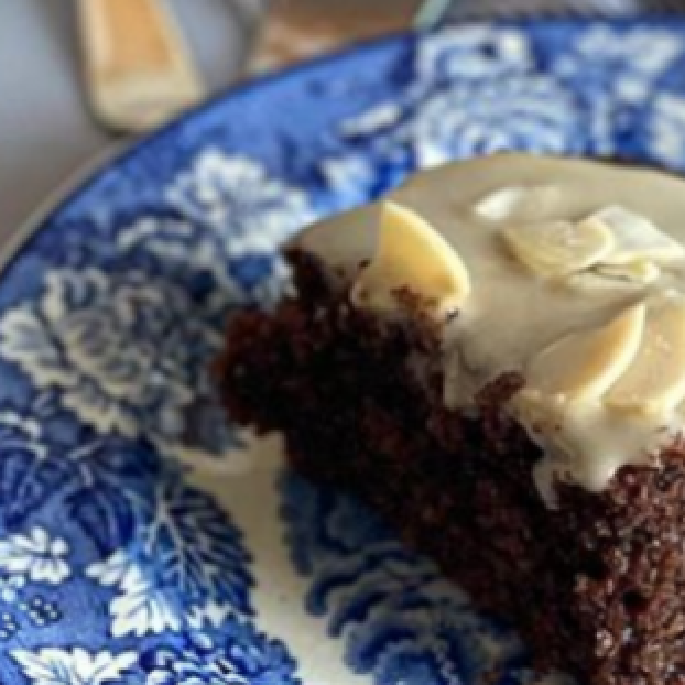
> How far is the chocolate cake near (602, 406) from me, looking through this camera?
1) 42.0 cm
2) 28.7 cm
1
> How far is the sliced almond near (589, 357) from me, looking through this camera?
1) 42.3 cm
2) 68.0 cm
1
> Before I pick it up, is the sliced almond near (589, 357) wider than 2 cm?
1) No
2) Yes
1
